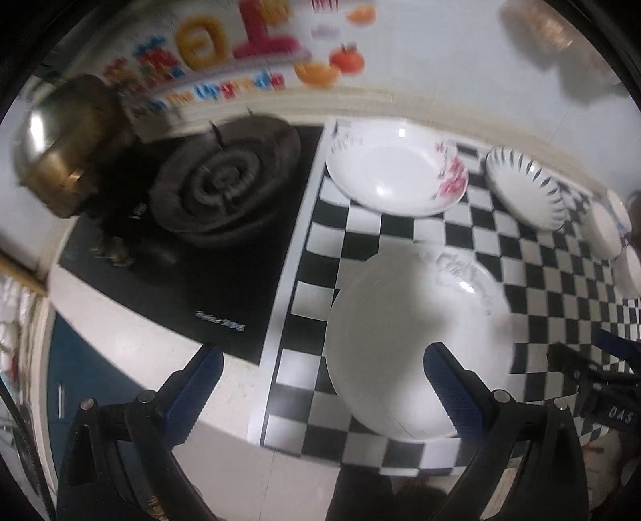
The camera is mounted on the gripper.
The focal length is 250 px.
point column 182, row 350 distance to camera: 24.8 centimeters
closest between point column 387, row 375 and point column 299, row 60: Point column 387, row 375
line length point column 172, row 243 to point column 319, row 198: 21.8 centimeters
point column 417, row 202 / point column 387, row 375 distance: 21.4 centimeters
Distance (point column 299, row 60, point column 182, row 350): 49.3 centimeters
point column 172, row 243 observed depth: 30.2 centimeters
point column 319, row 198 range from camera: 31.0 centimeters
